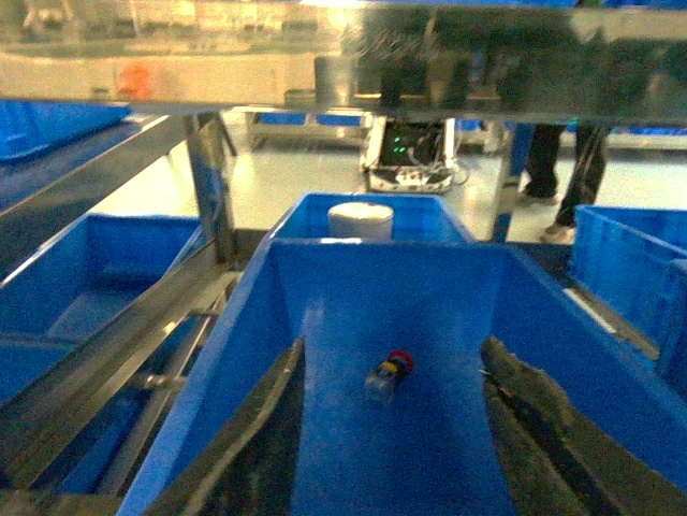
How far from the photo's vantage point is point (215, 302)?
923mm

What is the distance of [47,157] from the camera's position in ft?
2.08

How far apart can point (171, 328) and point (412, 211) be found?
59.2cm

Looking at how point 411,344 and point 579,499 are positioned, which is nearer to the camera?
point 579,499

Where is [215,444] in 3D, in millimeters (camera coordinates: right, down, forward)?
(-21, 28, 68)

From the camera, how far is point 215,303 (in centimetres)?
91.9

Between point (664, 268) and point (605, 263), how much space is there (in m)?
0.18

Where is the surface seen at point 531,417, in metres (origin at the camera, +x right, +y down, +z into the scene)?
(0.032, 0.027, 0.076)

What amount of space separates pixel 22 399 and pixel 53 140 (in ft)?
1.36

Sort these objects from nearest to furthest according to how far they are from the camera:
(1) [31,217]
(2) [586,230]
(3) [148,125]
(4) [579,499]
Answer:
1. (4) [579,499]
2. (1) [31,217]
3. (3) [148,125]
4. (2) [586,230]

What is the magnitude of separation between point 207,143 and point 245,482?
96.5cm

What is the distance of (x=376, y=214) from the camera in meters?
0.95

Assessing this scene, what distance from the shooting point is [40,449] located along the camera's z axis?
47.9 cm

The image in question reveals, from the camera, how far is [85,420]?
53.2cm

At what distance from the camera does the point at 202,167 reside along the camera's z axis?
38.47 inches

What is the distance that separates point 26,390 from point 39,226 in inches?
7.37

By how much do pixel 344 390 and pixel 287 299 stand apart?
0.16m

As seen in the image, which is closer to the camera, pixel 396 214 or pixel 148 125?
pixel 148 125

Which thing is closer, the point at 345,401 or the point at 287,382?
the point at 287,382

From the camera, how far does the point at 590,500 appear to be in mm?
62

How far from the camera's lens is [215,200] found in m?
1.01

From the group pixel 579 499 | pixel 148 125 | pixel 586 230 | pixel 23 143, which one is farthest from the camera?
pixel 586 230

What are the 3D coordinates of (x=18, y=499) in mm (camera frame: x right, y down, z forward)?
(-320, 226, 417)
